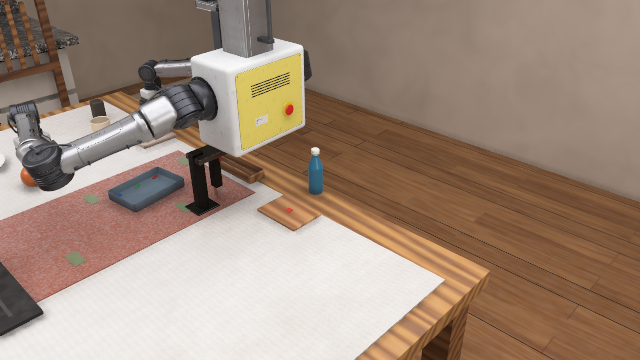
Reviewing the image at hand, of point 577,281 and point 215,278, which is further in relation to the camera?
point 577,281

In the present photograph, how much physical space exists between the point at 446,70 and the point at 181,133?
2144 mm

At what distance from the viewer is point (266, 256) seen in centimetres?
163.1

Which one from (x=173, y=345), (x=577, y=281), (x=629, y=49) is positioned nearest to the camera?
(x=173, y=345)

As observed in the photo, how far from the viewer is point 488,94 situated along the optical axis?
3.673 metres

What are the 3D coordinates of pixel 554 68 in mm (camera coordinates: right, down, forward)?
(1409, -670, 3302)

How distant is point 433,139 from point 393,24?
886mm

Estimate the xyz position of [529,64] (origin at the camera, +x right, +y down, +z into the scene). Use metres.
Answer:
(1.297, -0.715, 3.400)

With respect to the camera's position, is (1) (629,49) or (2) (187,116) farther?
(1) (629,49)

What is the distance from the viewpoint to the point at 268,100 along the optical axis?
1620mm

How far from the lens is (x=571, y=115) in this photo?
333.6cm

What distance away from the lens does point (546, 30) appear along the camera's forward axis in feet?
10.666

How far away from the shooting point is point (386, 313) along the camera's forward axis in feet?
4.666

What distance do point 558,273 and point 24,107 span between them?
2.404 m

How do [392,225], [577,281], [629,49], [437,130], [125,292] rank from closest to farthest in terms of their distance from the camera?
[125,292]
[392,225]
[577,281]
[629,49]
[437,130]

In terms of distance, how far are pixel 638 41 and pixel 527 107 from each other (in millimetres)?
743

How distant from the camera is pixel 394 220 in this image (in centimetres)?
310.2

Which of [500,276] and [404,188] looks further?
[404,188]

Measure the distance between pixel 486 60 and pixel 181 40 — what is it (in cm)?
297.1

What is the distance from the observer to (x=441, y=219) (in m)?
3.107

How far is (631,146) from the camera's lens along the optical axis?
3.161 metres

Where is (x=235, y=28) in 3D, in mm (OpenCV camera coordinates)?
(-236, -423, 1533)

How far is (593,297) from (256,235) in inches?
67.81
